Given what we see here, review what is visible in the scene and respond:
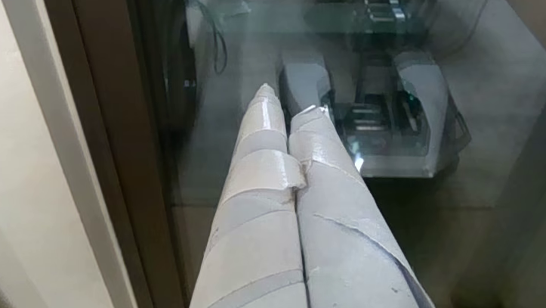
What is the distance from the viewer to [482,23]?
1.910ft

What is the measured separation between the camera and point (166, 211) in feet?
2.68

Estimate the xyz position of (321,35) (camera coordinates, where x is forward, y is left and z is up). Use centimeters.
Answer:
(59.4, -5.7, 14.1)

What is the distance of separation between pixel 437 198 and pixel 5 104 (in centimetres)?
65.0

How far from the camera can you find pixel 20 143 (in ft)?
1.90

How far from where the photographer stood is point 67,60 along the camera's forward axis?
1.974 feet

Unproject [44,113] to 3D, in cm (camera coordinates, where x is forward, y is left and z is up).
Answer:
(55.6, 26.9, 4.6)

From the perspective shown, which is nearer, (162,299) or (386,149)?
(386,149)

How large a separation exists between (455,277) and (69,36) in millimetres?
835

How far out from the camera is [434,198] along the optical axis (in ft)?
2.66

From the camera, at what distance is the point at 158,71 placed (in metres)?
0.63

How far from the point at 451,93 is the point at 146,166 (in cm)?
45.3

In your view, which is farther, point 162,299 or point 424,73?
point 162,299

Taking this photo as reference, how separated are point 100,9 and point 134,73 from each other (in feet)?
0.31

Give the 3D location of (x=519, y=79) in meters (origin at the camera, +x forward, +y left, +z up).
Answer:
(0.635, -0.313, 0.094)

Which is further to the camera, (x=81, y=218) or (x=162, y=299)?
(x=162, y=299)

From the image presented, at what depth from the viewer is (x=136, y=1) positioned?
0.56 meters

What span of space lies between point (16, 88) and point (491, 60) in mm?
565

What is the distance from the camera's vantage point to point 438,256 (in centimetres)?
93.4

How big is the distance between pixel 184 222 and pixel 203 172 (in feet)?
0.45

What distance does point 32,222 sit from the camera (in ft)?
2.23
